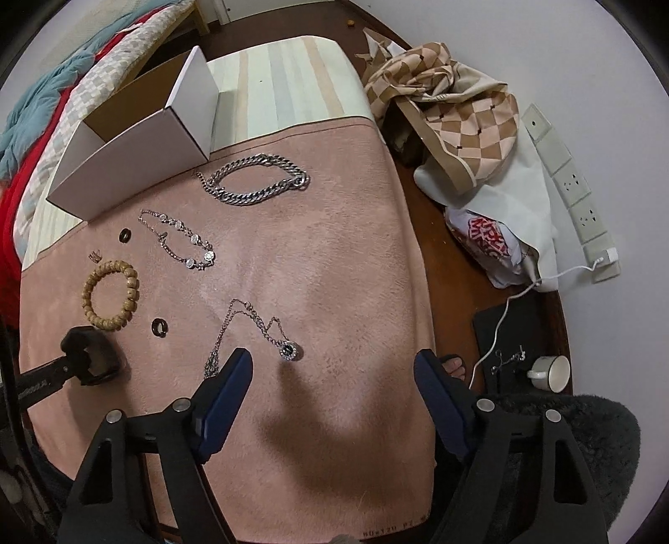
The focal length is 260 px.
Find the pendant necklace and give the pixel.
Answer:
[289, 350]

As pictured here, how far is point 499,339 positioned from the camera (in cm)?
52.1

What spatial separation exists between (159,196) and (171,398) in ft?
0.545

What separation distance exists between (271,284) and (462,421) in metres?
0.130

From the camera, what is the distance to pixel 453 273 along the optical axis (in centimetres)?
59.1

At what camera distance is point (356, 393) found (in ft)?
0.464

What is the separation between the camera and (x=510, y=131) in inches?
15.17

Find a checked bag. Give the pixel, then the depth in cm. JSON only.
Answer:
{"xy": [468, 126], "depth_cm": 45.4}

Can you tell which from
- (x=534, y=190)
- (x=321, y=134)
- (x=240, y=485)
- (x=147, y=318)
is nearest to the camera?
(x=240, y=485)

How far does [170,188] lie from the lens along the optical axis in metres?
0.181

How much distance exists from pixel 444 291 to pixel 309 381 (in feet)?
1.723

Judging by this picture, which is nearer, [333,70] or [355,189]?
[355,189]

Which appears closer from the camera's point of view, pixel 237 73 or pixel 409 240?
pixel 409 240

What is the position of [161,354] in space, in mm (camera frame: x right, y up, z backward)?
(-124, -51, -151)

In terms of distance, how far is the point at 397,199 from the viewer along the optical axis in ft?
0.599

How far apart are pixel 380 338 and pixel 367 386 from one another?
0.097 ft

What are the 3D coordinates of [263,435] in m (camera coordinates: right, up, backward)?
(-0.043, -0.095, -0.137)

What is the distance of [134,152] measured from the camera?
0.137 metres

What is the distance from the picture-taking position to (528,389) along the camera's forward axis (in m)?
0.480
